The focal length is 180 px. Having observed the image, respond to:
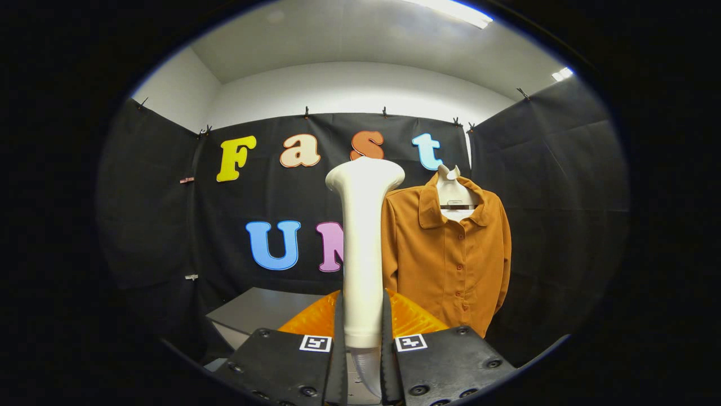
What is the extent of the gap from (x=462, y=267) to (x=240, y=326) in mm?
644

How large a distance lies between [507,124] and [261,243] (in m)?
1.656

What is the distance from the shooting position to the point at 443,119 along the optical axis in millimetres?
1172

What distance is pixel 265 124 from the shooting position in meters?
0.931

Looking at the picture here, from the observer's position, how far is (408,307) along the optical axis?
102mm

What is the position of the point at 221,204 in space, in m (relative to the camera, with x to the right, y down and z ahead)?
(-0.839, -0.036, 0.842)

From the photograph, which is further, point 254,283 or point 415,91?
point 415,91

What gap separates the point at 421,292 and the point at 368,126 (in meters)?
1.077

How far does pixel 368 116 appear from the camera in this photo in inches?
41.97

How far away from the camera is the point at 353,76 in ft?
3.627

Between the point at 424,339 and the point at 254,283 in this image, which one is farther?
the point at 254,283

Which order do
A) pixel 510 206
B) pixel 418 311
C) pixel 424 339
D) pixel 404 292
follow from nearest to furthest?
1. pixel 424 339
2. pixel 418 311
3. pixel 404 292
4. pixel 510 206

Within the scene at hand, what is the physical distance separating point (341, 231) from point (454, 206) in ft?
2.177

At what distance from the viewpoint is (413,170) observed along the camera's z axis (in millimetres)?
1073

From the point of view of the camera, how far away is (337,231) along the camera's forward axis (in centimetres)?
97.2

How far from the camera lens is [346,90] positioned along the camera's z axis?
1.080 metres

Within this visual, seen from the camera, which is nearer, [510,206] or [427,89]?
[510,206]

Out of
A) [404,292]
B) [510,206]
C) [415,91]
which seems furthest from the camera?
[415,91]

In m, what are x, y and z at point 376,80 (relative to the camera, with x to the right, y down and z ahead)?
(0.097, -1.194, 1.129)

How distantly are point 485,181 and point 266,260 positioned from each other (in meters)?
1.467

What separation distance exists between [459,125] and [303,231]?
143.4cm

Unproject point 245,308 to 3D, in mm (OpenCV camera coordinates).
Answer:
(-376, 356, 409)

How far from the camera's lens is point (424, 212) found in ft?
1.509
